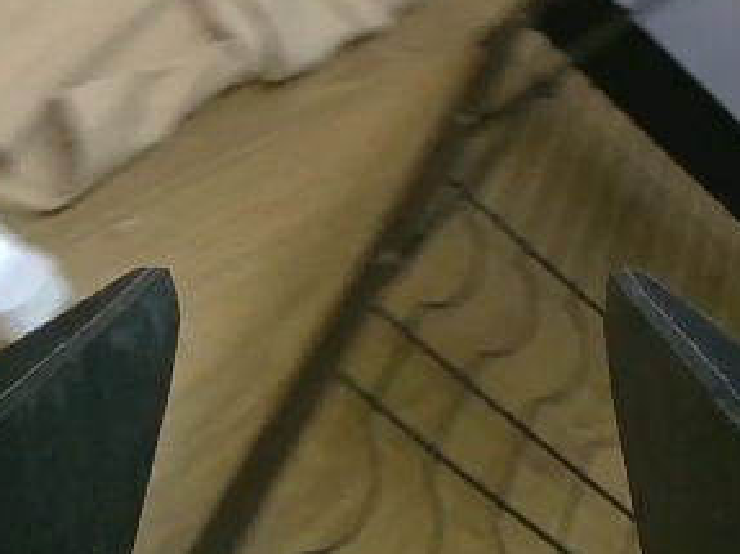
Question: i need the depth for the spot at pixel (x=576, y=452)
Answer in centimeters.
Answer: 47 centimetres

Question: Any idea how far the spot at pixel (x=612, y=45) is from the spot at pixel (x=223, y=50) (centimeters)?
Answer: 24 centimetres

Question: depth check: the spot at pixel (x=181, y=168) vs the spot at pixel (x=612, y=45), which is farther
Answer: the spot at pixel (x=612, y=45)

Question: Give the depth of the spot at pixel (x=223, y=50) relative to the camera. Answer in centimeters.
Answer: 44 centimetres

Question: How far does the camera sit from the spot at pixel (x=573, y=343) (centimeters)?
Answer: 50 centimetres

